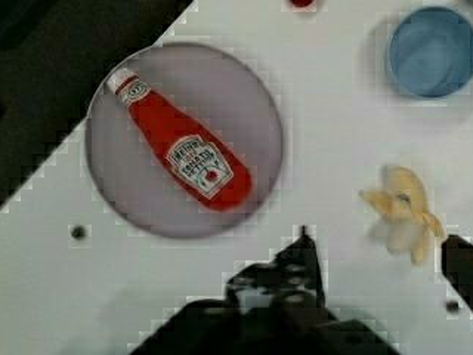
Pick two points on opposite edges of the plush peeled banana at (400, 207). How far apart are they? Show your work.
Actual size ≈ 11.3 cm
Edges: (386, 178), (425, 258)
Size in the image = √((425 - 386)² + (258 - 178)²) = 89 px
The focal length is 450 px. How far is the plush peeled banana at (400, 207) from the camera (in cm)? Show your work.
Depth = focal length · actual size / size in the image = 450 · 11.3 / 89 = 57.1 cm
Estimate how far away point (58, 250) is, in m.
0.573
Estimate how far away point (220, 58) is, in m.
0.576
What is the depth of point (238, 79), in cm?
57.9
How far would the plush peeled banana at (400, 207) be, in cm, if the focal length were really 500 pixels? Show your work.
Depth = focal length · actual size / size in the image = 500 · 11.3 / 89 = 63.5 cm
